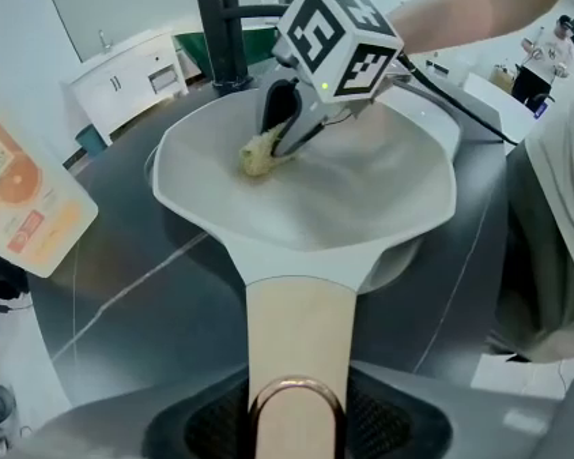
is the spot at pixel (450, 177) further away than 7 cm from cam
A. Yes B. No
A
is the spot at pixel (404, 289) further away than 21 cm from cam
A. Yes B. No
B
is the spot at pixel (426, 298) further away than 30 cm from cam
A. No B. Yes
A
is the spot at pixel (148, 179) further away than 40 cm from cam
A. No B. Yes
A
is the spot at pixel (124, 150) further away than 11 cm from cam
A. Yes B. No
A
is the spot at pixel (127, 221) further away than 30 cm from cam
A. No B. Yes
A
